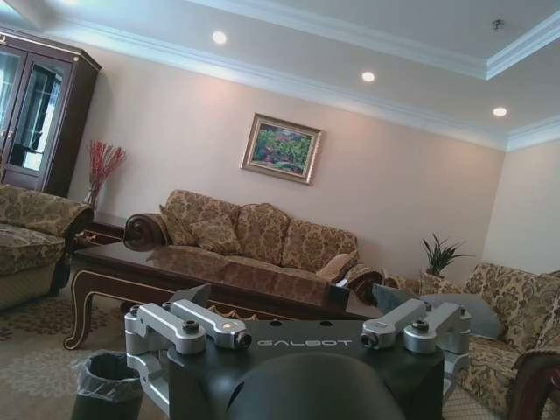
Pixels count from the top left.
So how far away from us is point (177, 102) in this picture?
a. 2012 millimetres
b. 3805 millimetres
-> b
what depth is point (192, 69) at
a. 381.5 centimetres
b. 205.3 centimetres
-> a
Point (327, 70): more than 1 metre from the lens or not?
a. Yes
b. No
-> a
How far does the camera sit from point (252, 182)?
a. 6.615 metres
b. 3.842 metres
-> b
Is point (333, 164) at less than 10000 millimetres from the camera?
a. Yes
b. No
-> a
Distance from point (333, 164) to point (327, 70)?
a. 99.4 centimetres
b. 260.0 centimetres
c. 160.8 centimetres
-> a
